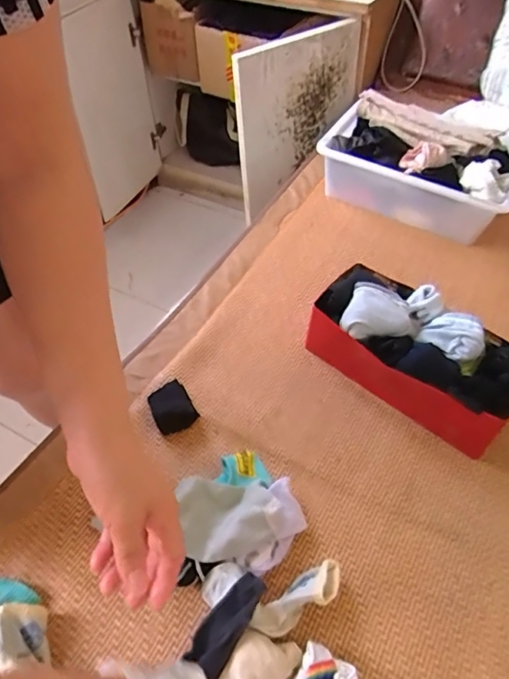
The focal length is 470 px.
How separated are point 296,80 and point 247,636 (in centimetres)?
108.7

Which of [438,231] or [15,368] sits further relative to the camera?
[438,231]

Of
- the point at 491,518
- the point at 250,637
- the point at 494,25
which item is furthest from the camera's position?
the point at 494,25

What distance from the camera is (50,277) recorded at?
353mm

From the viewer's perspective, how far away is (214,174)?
164.5 cm

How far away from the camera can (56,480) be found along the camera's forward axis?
578mm

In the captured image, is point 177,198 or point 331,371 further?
point 177,198

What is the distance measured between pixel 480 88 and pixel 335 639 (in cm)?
122.4

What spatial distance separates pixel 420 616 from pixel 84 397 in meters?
0.41

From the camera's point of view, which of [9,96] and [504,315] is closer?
[9,96]

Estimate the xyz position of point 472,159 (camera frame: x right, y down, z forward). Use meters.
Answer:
(0.389, -0.322, 0.840)

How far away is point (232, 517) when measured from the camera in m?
0.51

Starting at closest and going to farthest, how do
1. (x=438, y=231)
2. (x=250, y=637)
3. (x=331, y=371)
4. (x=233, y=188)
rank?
1. (x=250, y=637)
2. (x=331, y=371)
3. (x=438, y=231)
4. (x=233, y=188)

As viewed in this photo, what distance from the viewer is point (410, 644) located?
0.48 metres

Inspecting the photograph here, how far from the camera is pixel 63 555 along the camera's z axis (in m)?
0.53

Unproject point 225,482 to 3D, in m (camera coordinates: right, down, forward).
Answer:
(-0.033, 0.164, 0.551)

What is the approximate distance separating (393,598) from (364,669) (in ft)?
0.24

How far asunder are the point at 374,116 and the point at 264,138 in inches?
11.50

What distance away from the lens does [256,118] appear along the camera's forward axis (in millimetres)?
1094

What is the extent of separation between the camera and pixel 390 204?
903 millimetres

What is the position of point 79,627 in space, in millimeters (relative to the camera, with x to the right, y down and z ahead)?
(-177, 291, 487)

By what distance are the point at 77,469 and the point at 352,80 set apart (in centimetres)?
116.9

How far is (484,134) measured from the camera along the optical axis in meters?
0.86
